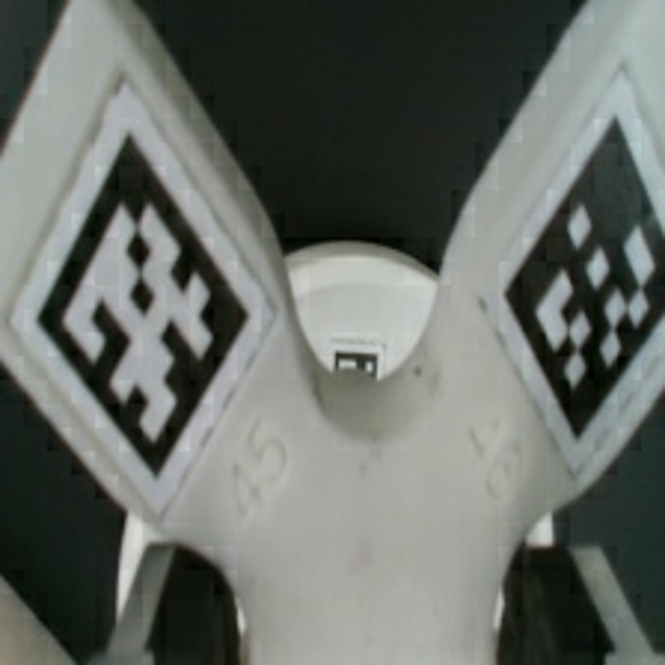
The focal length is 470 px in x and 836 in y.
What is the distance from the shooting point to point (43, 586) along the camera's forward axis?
0.725 ft

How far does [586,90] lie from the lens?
6.1 centimetres

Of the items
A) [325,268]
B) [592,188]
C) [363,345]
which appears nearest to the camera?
[592,188]

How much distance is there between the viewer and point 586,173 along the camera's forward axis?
6.3 centimetres

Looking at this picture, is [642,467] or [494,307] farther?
[642,467]

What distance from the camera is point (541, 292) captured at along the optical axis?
66mm

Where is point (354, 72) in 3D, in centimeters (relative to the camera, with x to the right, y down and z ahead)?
(0.7, -6.0, 19.6)

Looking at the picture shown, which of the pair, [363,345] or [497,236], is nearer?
[497,236]

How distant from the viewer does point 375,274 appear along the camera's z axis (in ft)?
0.636

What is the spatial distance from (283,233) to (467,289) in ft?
0.478

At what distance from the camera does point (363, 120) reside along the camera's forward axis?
0.654 ft

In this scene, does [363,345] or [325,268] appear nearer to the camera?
[325,268]

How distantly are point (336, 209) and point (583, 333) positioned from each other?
0.144 meters

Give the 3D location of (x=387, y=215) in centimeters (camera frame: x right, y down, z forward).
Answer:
(2.2, -2.8, 20.7)

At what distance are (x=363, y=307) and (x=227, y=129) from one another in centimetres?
7.2

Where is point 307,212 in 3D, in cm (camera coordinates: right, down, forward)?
(-1.3, -2.8, 20.3)

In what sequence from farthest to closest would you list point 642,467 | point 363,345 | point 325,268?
point 642,467 → point 363,345 → point 325,268

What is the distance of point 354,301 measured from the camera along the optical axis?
0.678 feet

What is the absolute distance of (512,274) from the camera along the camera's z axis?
0.213 feet

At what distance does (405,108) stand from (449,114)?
0.065 feet

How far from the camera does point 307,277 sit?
19.0cm

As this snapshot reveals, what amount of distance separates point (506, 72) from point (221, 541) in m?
0.178

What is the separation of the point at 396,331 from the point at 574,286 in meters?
0.145
